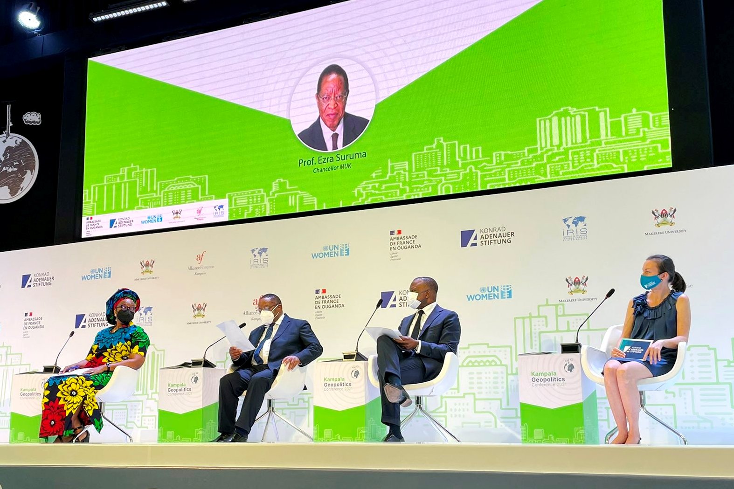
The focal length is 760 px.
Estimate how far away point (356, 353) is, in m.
4.59
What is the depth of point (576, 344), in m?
4.12
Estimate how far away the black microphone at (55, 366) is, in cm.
538.7
